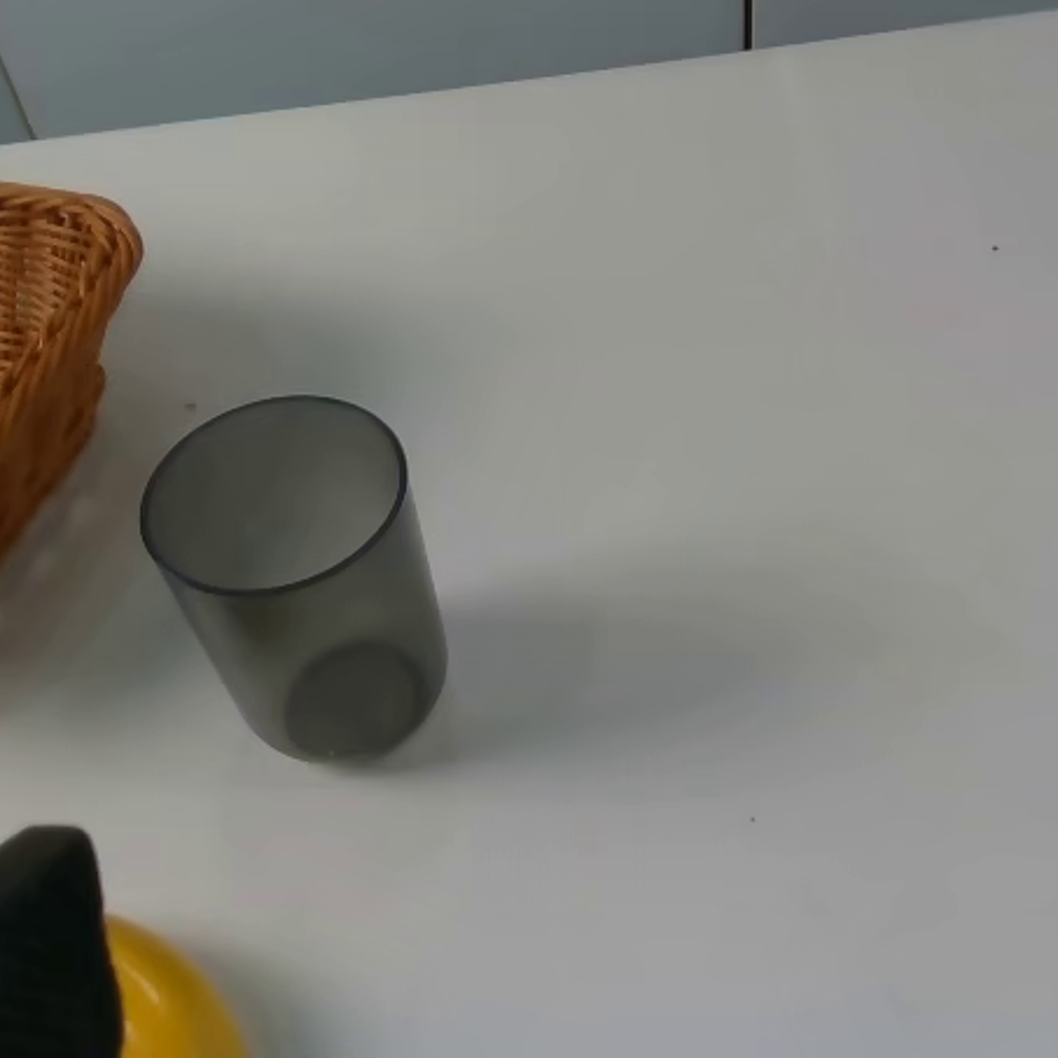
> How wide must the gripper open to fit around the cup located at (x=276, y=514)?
~64mm
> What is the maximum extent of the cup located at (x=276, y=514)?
~103mm
